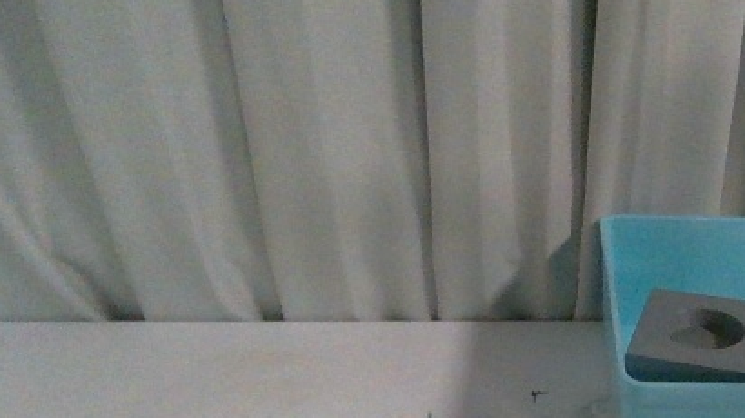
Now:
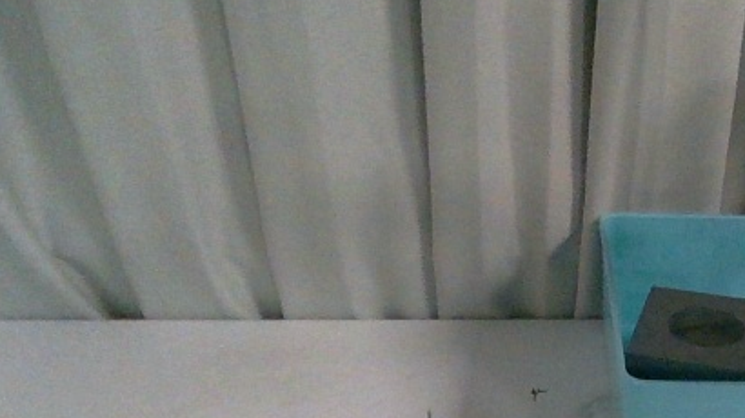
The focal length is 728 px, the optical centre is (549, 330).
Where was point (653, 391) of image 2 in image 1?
[652, 393]
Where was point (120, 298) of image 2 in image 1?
[121, 300]
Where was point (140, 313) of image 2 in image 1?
[141, 315]
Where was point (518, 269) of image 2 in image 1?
[519, 271]
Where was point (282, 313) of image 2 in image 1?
[283, 315]
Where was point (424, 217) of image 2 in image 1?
[424, 218]
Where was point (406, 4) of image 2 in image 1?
[406, 6]
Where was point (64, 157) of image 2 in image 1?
[64, 158]
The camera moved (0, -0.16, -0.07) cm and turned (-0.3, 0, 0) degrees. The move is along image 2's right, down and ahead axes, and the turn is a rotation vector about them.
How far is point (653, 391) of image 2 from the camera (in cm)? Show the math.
Same point in image 1: (652, 393)
Lens distortion: small
With the camera's turn undone = (652, 393) rotated by (0.3, 0, 0) degrees = (652, 389)
Shift in y = 389 - 391 = -2 px, too small to triangulate
Depth by eye ≈ 39.5 cm
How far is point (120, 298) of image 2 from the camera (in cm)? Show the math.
Same point in image 1: (121, 300)
Lens distortion: small
With the camera's turn undone = (121, 300) rotated by (0.3, 0, 0) degrees = (121, 296)
Shift in y = 296 - 298 = -2 px, too small to triangulate
Depth by eye ≈ 62.8 cm
